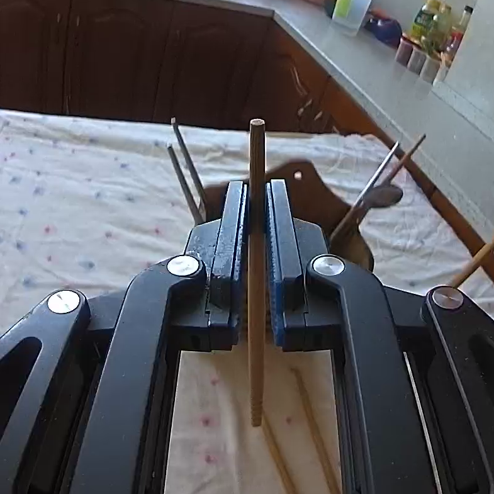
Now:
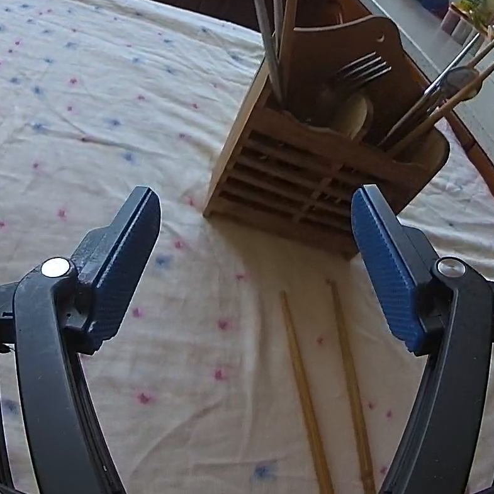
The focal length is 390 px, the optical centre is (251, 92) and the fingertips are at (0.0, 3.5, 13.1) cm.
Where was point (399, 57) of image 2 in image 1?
[317, 188]
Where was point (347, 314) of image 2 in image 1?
[312, 395]
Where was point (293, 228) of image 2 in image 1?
[254, 335]
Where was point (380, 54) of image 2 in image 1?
[297, 190]
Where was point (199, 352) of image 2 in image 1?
[190, 445]
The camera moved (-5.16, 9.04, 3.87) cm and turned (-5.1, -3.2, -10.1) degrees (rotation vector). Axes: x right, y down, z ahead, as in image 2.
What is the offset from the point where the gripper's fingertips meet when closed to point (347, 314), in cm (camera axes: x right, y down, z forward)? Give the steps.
In image 1: (312, 395)
Lens distortion: too large to triangulate
Depth ≈ 26.7 cm
Right of the camera ≈ 7.6 cm
Down from the camera ≈ 17.7 cm
Offset = (right, down, depth) - fingertips = (7.6, 17.7, 26.7) - (0.0, 3.5, 13.1) = (7.6, 14.2, 13.6) cm
Between the fingers? no
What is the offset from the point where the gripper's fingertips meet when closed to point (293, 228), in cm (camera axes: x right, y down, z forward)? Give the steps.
In image 1: (254, 335)
Lens distortion: too large to triangulate
Depth ≈ 30.1 cm
Right of the camera ≈ 3.4 cm
Down from the camera ≈ 11.0 cm
Offset = (right, down, depth) - fingertips = (3.4, 11.0, 30.1) - (0.0, 3.5, 13.1) = (3.4, 7.5, 17.0) cm
Between the fingers? no
